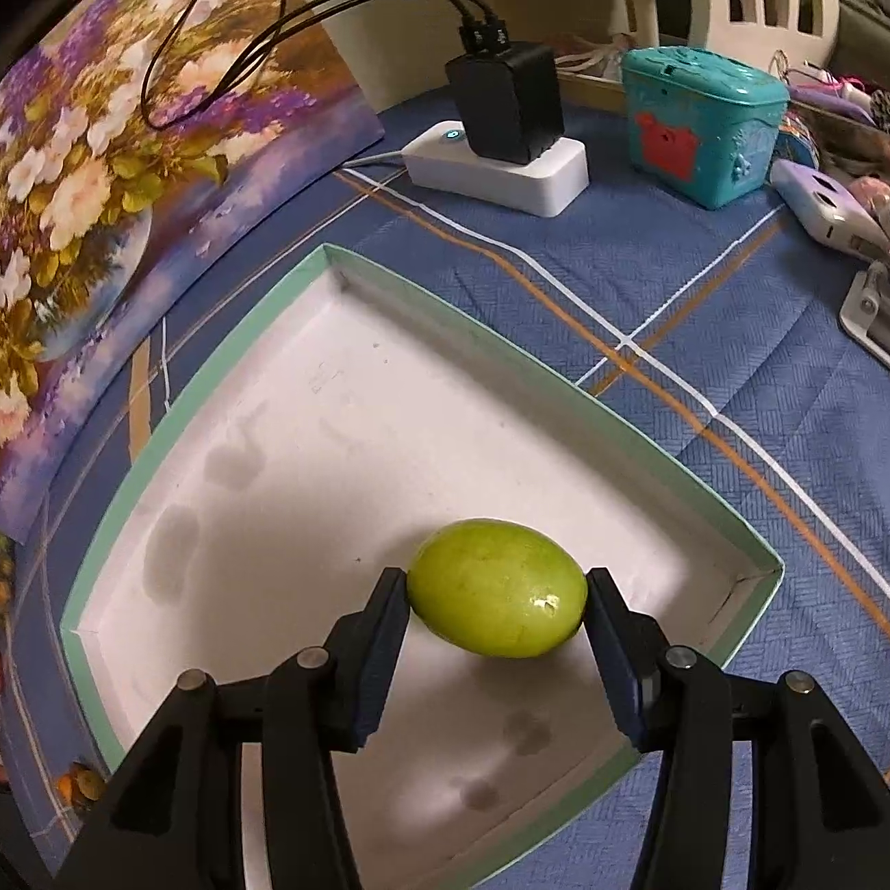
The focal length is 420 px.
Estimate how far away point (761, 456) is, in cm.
13.5
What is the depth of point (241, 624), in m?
0.152
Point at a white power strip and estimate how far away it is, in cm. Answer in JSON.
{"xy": [439, 159], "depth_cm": 20.2}
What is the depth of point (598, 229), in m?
0.188
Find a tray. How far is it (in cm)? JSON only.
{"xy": [355, 418], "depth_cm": 17.1}
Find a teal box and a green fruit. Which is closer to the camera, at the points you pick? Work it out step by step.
Teal box: at (713, 153), depth ~ 14.8 cm
Green fruit: at (492, 585), depth ~ 10.2 cm
Depths: 10.2 < 14.8
Answer: green fruit
